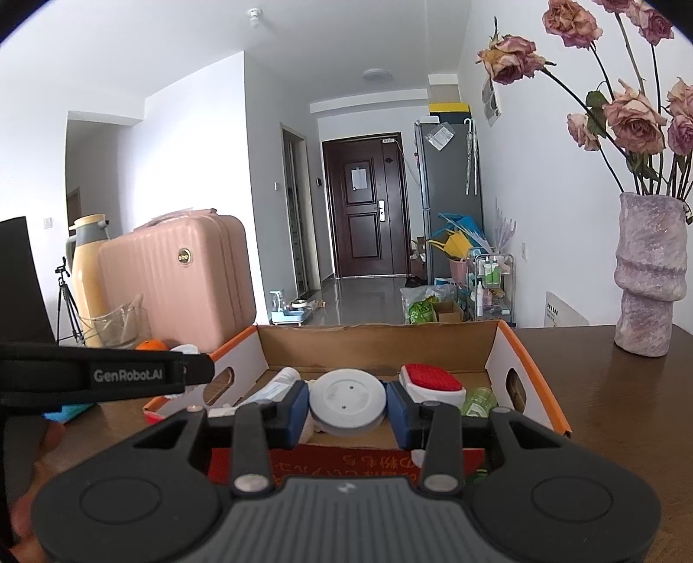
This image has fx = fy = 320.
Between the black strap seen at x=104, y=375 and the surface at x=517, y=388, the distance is 0.32 metres.
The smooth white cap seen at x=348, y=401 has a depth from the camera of 0.13 metres.
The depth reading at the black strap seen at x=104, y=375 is 0.08 metres.
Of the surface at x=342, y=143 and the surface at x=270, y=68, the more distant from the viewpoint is the surface at x=342, y=143.
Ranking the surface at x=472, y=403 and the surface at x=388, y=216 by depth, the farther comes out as the surface at x=388, y=216.
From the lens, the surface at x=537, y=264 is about 1.39 metres away.
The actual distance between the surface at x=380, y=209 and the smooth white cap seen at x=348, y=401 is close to 4.69 metres.
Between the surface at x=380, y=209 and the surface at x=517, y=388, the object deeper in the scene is the surface at x=380, y=209.
